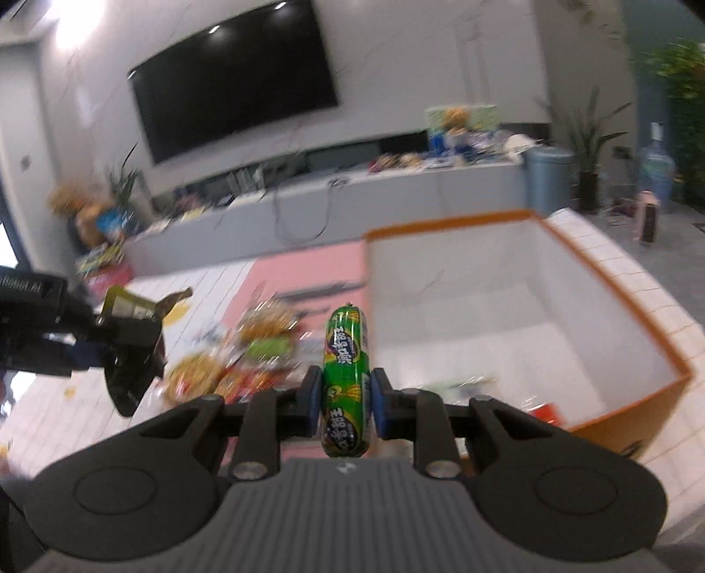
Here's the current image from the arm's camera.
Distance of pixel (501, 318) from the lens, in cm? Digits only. 36.5
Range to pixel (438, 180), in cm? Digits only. 144.3
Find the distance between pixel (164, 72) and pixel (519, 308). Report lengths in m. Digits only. 2.010
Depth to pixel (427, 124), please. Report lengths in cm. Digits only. 152.9
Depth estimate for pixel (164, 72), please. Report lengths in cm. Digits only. 130.5
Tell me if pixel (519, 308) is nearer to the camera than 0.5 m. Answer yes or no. Yes
